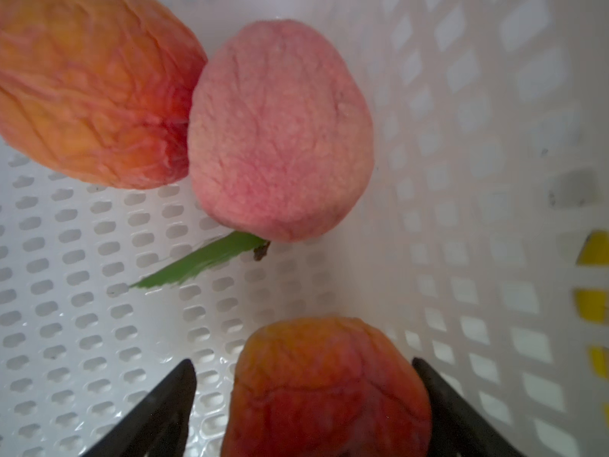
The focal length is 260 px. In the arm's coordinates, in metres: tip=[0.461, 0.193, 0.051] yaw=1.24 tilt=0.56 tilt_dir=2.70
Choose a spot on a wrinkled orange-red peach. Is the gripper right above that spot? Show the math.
Wrinkled orange-red peach: at (326, 391)
Spot straight below the gripper: (302, 372)
Error right in the picture ≈ 0.005 m
Error up in the picture ≈ 0.007 m, ignoring height (the point only appears below the landing spot because of the viewpoint)
Picture right, in the arm's axes = (cos(yaw), sin(yaw)) = (cos(1.24), sin(1.24)) = (0.325, 0.946)
Picture up, in the arm's axes = (-sin(yaw), cos(yaw)) = (-0.946, 0.325)
Move = error right × picture right + error up × picture up = 0.005 × (0.325, 0.946) + 0.007 × (-0.946, 0.325) = (-0.005, 0.007) m
Target = tip + move = (0.461, 0.193) + (-0.005, 0.007) = (0.456, 0.200) m
Distance to move = √((-0.005)² + 0.007²) = 0.009 m
Lined up (within 0.02 m)? 0.009 < 0.02, so yes
